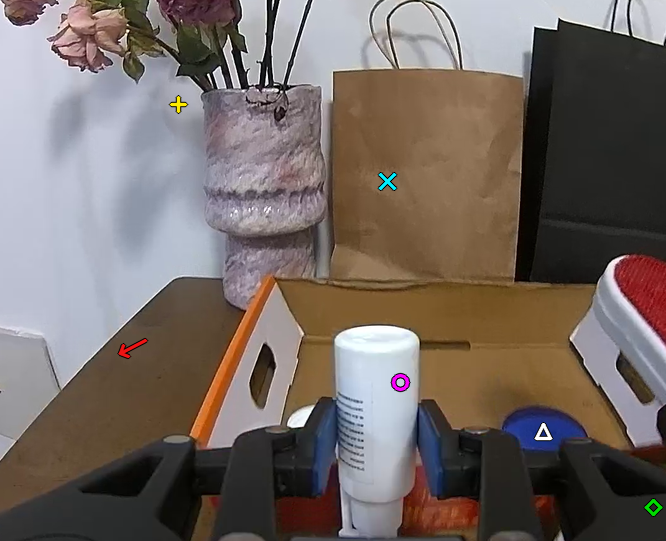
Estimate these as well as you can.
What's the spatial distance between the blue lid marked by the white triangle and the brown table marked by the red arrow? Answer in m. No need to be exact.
I'd say 0.39 m.
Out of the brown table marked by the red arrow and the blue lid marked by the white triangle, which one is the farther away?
I'd go with the brown table.
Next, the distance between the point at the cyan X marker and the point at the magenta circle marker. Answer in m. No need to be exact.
The distance is about 0.38 m.
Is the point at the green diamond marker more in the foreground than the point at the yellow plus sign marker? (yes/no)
Yes
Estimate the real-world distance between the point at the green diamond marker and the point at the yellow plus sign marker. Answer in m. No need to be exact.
Somewhere around 0.62 m.
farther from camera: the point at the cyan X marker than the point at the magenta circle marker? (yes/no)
Yes
